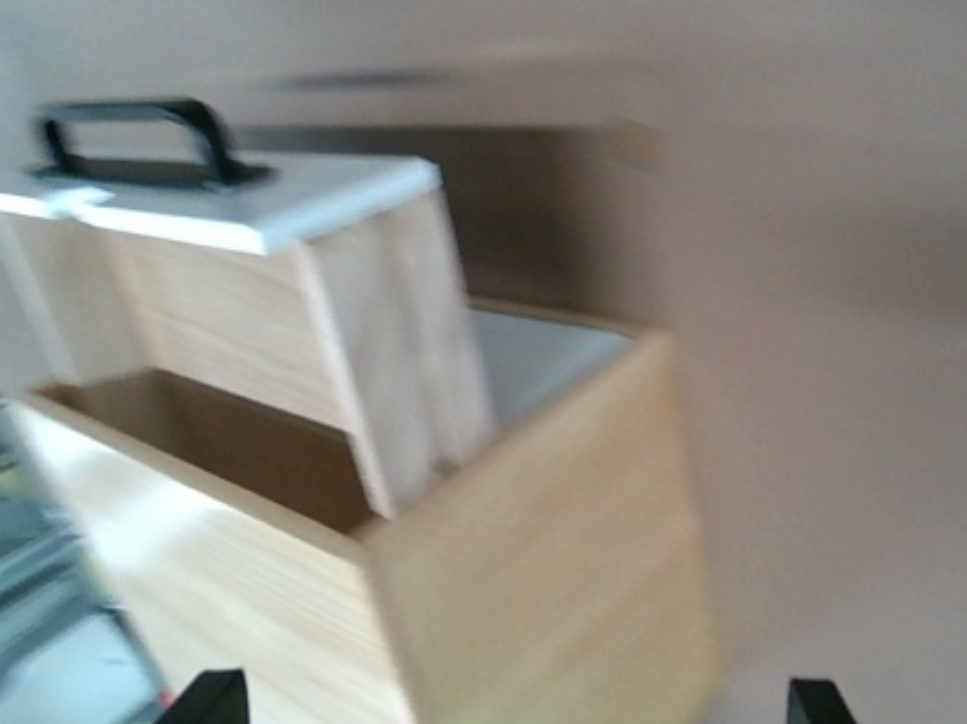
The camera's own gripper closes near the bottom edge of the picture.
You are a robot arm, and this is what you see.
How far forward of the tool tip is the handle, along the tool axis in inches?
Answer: Roughly 8.4 inches ahead of the tips.
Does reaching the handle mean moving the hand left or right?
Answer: My answer: left.
